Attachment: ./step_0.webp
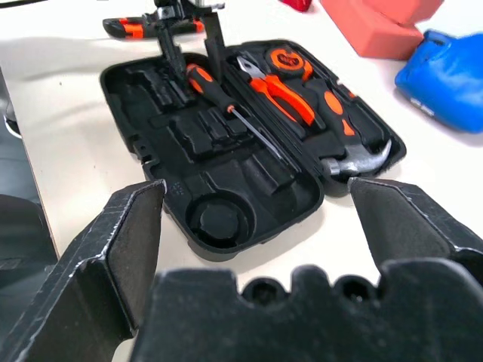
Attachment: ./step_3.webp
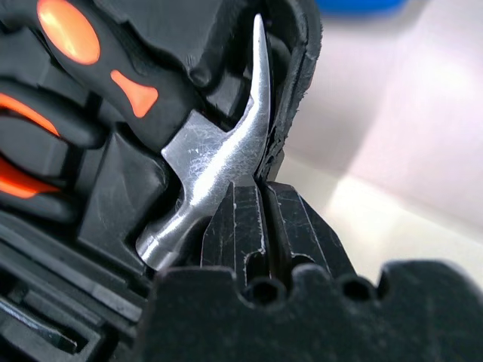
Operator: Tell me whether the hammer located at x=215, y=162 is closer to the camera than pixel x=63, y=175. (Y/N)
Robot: Y
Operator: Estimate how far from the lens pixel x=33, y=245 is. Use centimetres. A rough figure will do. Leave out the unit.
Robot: 13
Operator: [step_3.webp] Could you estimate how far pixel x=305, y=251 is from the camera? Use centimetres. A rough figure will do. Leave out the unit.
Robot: 7
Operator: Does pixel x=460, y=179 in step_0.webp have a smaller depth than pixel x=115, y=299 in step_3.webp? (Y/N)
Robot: N
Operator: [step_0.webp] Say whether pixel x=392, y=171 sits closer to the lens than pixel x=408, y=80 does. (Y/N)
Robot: Y
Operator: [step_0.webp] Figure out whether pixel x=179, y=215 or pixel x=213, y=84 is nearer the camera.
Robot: pixel x=179, y=215
